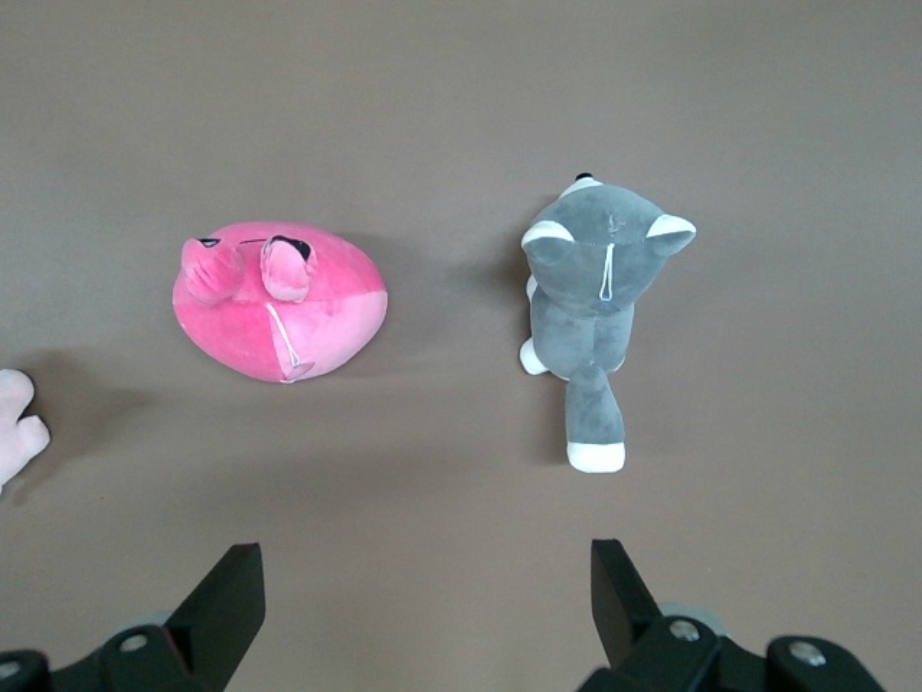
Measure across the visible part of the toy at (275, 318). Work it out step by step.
Physical span: about 14.4 cm
Endpoints: (262, 379), (296, 223)
Apparent span = sqrt((296 - 262)^2 + (379 - 223)^2) = 160 px
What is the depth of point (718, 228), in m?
0.605
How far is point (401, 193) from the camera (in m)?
0.595
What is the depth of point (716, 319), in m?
0.614
